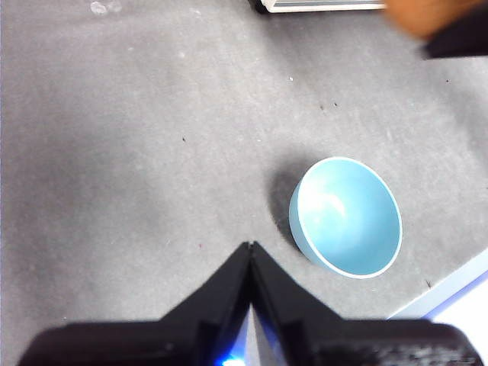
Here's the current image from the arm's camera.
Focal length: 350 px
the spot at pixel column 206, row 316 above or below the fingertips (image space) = below
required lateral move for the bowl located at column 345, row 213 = right
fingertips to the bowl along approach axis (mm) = 250
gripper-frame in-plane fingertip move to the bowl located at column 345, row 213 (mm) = 107 to the right and 98 down
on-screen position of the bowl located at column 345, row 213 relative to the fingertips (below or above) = above
